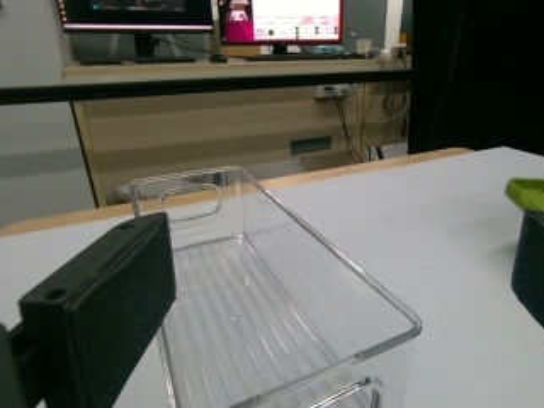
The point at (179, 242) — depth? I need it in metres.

0.365 m

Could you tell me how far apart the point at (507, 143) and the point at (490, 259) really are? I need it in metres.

1.373 m

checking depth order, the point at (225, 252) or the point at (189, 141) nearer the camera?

the point at (225, 252)

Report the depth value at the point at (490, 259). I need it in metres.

0.319 m

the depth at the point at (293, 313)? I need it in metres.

0.267 m

